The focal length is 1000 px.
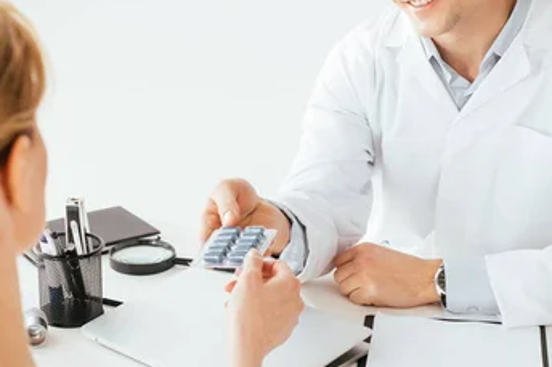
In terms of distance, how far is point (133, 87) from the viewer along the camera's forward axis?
2.81 m

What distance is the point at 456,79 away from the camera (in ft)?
6.06

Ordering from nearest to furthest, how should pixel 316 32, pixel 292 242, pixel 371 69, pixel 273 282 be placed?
pixel 273 282
pixel 292 242
pixel 371 69
pixel 316 32

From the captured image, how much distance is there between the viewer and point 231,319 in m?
1.06

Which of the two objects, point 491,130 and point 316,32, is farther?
point 316,32

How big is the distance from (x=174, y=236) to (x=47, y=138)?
1292mm

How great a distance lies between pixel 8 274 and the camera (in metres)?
0.76

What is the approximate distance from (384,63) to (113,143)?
1206mm

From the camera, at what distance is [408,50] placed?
1866mm

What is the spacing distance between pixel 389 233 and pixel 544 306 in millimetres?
589

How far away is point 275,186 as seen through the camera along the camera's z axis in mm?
2802

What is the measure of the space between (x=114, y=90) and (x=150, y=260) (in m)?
1.31

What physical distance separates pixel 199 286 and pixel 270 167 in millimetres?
1343

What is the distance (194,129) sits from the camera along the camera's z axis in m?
2.81

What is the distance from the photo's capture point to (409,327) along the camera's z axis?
54.0 inches

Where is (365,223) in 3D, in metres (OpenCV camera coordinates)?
(0.16, 0.07, 1.81)

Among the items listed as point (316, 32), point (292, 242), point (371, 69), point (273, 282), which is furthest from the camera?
point (316, 32)

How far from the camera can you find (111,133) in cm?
287

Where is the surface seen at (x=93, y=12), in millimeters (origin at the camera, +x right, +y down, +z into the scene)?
(-504, -475, 2753)

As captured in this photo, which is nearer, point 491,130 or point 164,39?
point 491,130

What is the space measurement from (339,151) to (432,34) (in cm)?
27

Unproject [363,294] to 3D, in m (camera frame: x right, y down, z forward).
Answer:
(0.13, 0.16, 1.46)

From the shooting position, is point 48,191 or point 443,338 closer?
point 443,338
